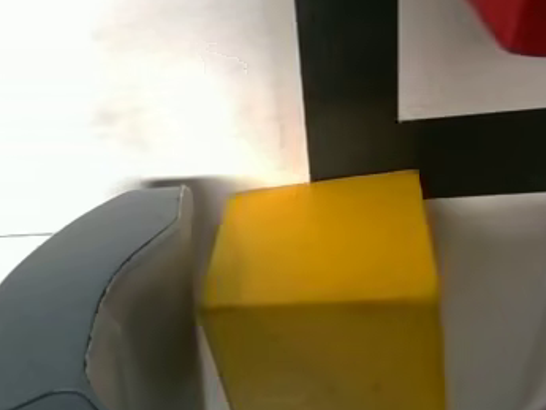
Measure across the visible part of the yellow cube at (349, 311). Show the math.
Real size ≈ 4.0 cm
Endpoints: (203, 319), (438, 307)
Size in the image = √((438 - 203)² + (319 - 307)²) = 235 px
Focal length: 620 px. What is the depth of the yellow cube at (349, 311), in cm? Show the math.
Depth = focal length × real size / size in the image = 620 × 4.0 / 235 = 10.6 cm
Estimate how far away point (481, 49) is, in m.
0.111
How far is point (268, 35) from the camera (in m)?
0.117
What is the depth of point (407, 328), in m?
0.104
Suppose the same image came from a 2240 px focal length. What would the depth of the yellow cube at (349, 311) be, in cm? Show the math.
Depth = focal length × real size / size in the image = 2240 × 4.0 / 235 = 38.1 cm
